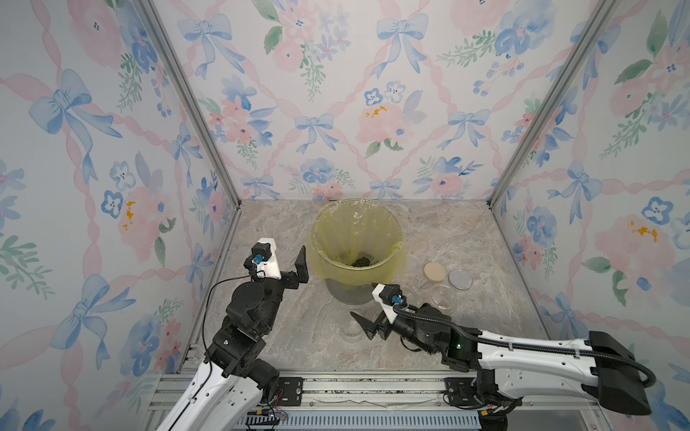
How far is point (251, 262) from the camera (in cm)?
61.2
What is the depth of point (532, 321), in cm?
89.6
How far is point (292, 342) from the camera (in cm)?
85.0
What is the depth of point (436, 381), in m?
0.79
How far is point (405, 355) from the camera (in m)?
0.83
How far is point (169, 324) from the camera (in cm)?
80.9
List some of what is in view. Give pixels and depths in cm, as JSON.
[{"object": "beige round jar lid", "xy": [433, 271], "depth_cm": 99.2}, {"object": "yellow plastic bin liner", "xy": [366, 235], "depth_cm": 89.6}]
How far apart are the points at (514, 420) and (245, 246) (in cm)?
103.4
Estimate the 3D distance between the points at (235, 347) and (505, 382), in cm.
59.7
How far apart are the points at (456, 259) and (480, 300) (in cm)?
17.5
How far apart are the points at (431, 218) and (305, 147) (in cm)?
61.5
